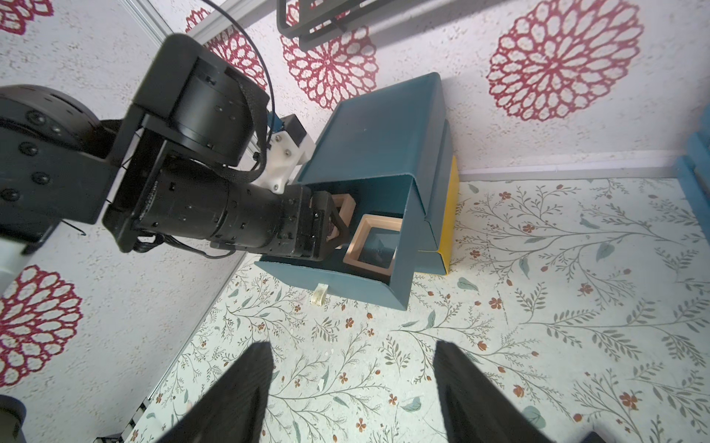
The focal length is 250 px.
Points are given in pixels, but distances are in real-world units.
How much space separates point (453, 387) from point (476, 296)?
0.342 meters

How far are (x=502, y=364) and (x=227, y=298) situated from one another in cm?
60.1

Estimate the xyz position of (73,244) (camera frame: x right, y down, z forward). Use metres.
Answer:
(-0.564, 0.052, 0.501)

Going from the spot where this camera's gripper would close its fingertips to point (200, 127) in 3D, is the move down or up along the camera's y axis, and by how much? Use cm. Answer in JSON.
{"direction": "up", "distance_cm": 10.9}

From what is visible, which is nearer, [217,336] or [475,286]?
[475,286]

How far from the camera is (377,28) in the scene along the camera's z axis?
41.5 centimetres

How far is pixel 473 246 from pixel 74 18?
86.0 centimetres

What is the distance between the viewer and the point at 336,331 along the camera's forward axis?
1.458 feet

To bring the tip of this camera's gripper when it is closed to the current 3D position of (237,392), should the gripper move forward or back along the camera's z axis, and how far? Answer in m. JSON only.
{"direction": "back", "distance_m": 0.025}

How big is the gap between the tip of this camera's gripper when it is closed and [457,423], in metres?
0.038

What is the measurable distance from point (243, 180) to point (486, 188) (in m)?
0.447

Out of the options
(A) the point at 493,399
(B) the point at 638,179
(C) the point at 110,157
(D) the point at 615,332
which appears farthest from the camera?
(B) the point at 638,179

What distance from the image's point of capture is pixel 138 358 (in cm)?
60.0

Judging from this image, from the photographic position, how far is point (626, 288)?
0.308 metres

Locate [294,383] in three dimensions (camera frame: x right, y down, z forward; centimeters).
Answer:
(-9.9, 26.5, 42.2)

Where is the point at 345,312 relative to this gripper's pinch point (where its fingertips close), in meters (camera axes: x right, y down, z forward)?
(-0.013, 0.115, 0.365)

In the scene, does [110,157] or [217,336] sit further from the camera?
[217,336]

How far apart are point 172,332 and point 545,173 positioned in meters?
0.923

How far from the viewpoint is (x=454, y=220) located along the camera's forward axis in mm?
472

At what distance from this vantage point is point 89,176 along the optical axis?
0.455ft

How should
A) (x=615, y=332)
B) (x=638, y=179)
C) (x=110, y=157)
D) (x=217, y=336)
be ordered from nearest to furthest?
(x=110, y=157) < (x=615, y=332) < (x=638, y=179) < (x=217, y=336)

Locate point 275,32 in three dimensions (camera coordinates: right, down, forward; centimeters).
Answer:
(-15.2, -34.2, 49.2)

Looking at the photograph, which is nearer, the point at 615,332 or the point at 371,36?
the point at 615,332

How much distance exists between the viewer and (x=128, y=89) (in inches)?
21.85

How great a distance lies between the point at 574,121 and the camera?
0.404 m

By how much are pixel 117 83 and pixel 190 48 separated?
1.903ft

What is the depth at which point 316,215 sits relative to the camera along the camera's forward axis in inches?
10.58
